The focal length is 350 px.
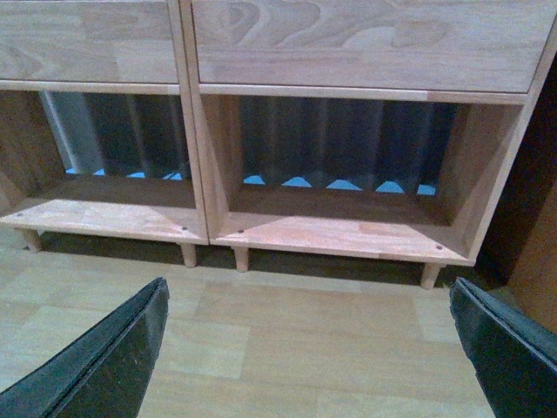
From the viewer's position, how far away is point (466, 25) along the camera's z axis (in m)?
0.520

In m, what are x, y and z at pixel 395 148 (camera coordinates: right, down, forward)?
(0.328, -0.181, 0.970)

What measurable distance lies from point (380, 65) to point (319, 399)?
590mm

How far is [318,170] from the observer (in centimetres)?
103.1

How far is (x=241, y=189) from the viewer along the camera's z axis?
1.013 m

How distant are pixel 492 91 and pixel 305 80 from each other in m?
0.307

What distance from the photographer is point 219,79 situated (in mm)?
616

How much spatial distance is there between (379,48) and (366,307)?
54.5 cm

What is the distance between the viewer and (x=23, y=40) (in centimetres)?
62.8

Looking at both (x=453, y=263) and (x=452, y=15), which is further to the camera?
(x=453, y=263)

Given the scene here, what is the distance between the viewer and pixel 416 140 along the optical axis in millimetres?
943

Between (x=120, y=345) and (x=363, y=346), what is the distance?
28.36 inches

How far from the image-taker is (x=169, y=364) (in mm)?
689

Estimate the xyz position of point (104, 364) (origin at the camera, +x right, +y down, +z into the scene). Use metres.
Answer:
(-0.035, 0.031, 0.070)

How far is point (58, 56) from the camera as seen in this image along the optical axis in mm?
632

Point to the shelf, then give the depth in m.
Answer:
(339, 236), 0.839 m

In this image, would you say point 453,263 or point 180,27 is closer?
point 180,27

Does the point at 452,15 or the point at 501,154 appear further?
the point at 501,154
